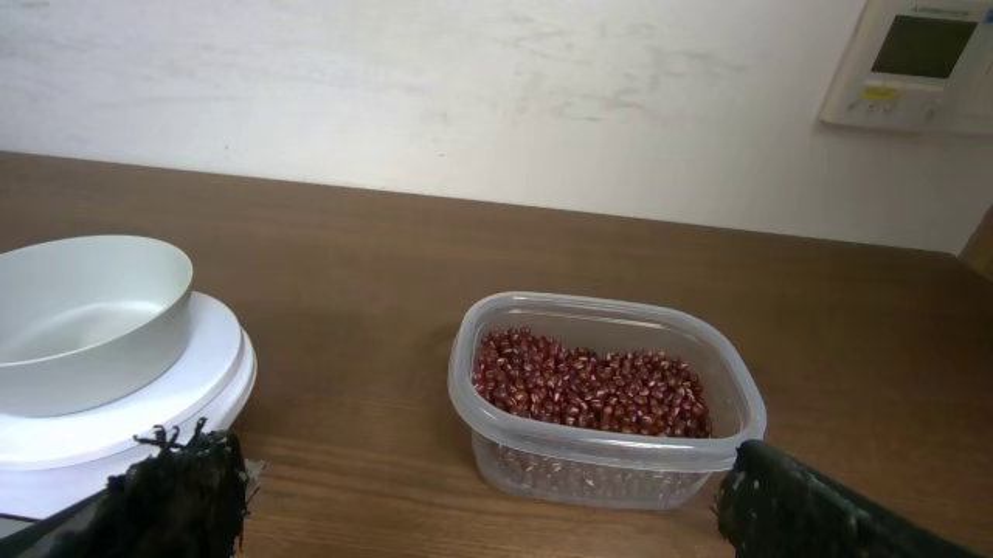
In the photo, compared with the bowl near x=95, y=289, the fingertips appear lower.
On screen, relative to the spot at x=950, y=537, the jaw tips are higher.
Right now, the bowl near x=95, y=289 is 33.3 cm from the gripper tips.
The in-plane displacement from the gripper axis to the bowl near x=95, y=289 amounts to 25.1 cm left and 6.5 cm down.
